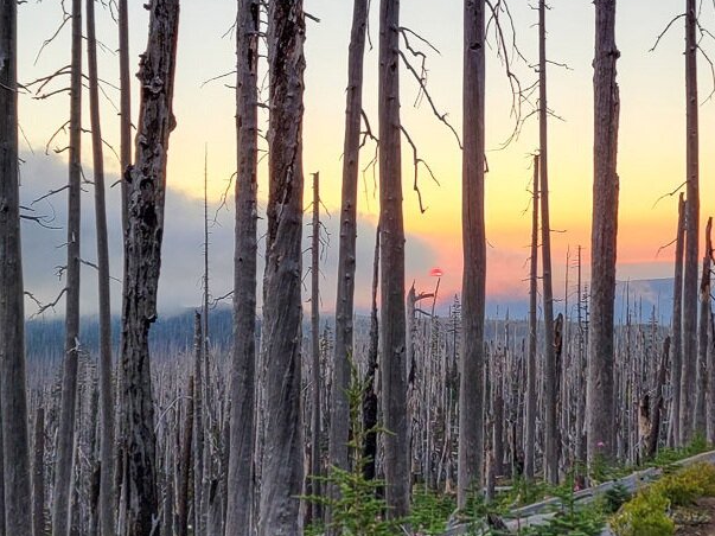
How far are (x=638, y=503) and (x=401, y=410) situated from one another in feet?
9.42

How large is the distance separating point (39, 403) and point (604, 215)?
29360 millimetres

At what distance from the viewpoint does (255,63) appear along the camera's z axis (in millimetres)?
9146

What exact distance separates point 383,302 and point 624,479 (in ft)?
12.3

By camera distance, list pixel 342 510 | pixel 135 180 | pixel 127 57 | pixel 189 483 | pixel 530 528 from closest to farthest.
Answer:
pixel 342 510 < pixel 530 528 < pixel 135 180 < pixel 127 57 < pixel 189 483

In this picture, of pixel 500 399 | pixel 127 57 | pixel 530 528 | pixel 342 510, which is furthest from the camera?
pixel 500 399

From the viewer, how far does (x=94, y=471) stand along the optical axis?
18196mm

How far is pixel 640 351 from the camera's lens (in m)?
51.3

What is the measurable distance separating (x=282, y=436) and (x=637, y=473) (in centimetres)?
509

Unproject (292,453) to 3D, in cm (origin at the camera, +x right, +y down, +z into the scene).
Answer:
(-55, 166, 789)

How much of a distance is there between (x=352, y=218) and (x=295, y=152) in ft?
10.5

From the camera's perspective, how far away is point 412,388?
124 ft

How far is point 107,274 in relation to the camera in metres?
13.8

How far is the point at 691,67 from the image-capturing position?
1348 cm

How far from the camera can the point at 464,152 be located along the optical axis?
31.9 feet

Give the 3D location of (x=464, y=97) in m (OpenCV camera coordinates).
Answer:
(1.20, -1.90, 9.42)

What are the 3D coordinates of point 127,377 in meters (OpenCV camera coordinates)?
(-1.91, 0.92, 7.64)

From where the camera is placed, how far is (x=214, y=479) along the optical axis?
75.0 feet

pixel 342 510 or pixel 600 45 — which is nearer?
pixel 342 510

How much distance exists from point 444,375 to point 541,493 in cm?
3920

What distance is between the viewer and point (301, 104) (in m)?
7.69

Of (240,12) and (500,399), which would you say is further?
(500,399)

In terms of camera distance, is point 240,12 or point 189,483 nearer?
point 240,12
